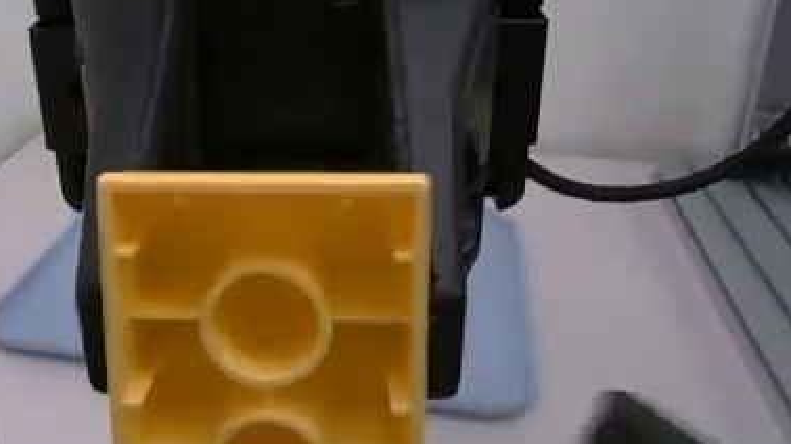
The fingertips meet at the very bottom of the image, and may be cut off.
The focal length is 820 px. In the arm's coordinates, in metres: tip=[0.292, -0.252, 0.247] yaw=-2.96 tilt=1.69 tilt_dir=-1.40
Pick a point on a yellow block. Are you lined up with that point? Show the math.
Yellow block: pixel (264, 294)
Going straight down, the gripper lands at: (279, 436)
Offset right in the image ≈ -0.001 m
Offset up in the image ≈ -0.005 m (measured in the arm's xy plane; from this camera angle, the point appears above the landing spot)
Image right, in the arm's axes = (cos(yaw), sin(yaw)) = (cos(-2.96), sin(-2.96)) = (-0.984, -0.181)
Image up, in the arm's axes = (-sin(yaw), cos(yaw)) = (0.181, -0.984)
Move = offset right × image right + offset up × image up = -0.001 × (-0.984, -0.181) + (-0.005) × (0.181, -0.984) = (0.000, 0.005) m
Target = tip + move = (0.292, -0.252) + (0.000, 0.005) = (0.292, -0.247) m
Distance to move = √(0.000² + 0.005²) = 0.005 m
Lined up (within 0.02 m)? 0.005 < 0.02, so yes
